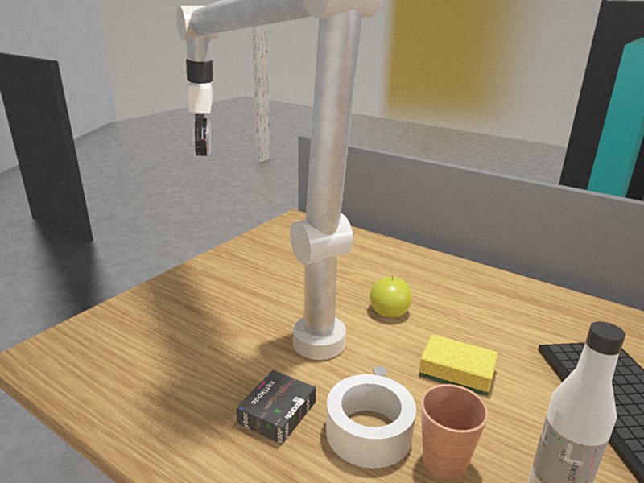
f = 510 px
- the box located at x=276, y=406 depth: 25.8 in
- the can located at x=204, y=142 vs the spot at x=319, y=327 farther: the can located at x=204, y=142
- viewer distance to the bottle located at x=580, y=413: 19.3 in
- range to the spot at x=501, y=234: 42.2 in
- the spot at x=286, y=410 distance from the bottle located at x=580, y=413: 13.4 in
